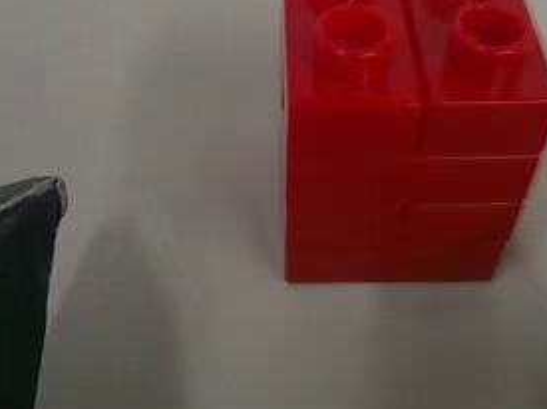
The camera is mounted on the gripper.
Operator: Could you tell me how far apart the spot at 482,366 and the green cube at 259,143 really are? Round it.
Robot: This image doesn't seem to have a green cube in it.
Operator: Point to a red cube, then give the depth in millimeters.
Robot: 412,102, 89 millimeters
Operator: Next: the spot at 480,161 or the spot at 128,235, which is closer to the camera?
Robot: That would be the spot at 480,161.
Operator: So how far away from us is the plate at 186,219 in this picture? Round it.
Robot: I don't see a plate.
